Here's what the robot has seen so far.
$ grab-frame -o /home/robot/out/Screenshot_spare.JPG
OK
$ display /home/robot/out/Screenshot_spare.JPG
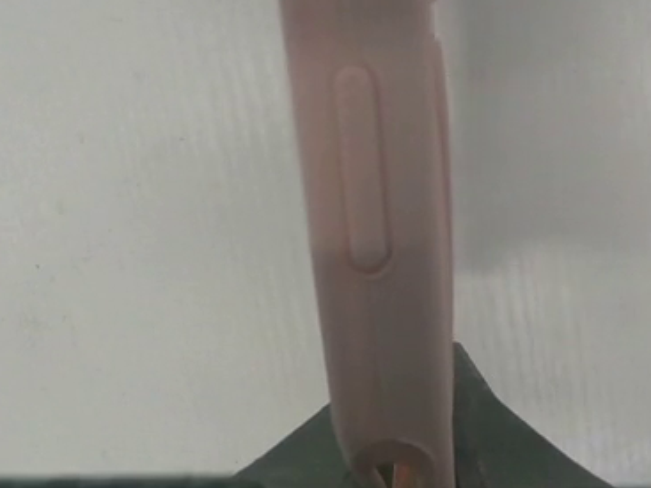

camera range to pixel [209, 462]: 26.0 cm
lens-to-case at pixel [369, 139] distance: 5.9 cm
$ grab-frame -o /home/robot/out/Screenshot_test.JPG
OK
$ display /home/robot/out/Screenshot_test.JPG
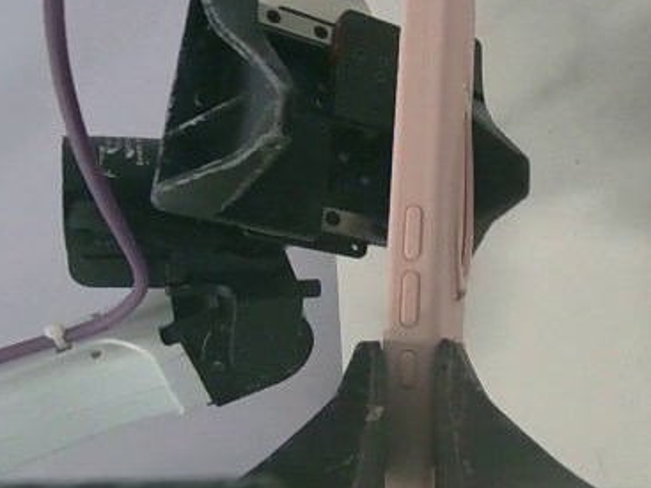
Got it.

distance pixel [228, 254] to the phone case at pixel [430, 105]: 22.5 cm
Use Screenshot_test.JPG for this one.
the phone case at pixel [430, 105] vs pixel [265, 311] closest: the phone case at pixel [430, 105]
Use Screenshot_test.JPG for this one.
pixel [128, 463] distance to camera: 81.5 cm
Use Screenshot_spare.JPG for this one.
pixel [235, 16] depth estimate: 20.5 cm
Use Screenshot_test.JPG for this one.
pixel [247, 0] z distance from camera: 23.9 cm
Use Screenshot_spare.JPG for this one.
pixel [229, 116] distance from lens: 21.5 cm
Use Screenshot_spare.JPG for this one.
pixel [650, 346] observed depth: 19.2 cm
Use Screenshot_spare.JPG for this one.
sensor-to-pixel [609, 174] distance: 18.2 cm
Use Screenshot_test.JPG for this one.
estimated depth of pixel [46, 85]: 80.0 cm
